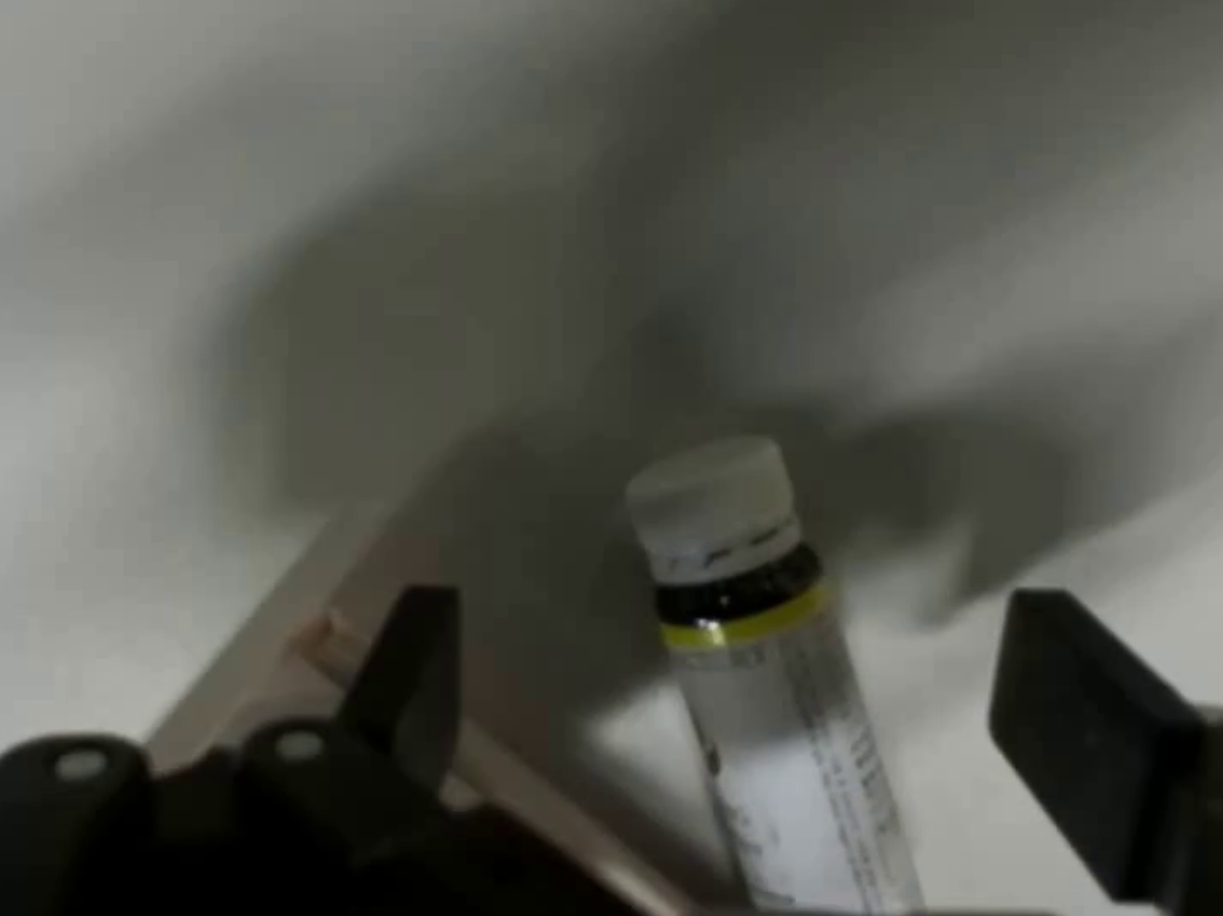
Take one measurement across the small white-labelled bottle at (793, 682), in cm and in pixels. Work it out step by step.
Physical span ≈ 2.3 cm
Opposite edges: (687, 714), (851, 665)
Span in the image = sqrt((851 - 687)^2 + (714 - 665)^2) = 171 px
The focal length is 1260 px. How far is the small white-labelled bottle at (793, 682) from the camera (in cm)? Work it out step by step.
Distance from the camera = focal length * physical span / span in the image = 1260 * 2.3 / 171 = 16.9 cm
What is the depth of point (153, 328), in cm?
17.9
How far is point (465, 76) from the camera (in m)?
0.174
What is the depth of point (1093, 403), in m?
0.188
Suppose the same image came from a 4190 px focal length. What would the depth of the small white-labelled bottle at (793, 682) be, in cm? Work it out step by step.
Distance from the camera = focal length * physical span / span in the image = 4190 * 2.3 / 171 = 56.4 cm
